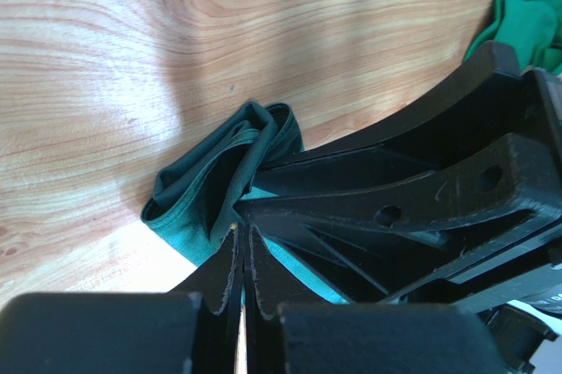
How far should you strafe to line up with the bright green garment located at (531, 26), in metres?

0.249 right

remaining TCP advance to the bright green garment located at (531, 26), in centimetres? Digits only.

22.0

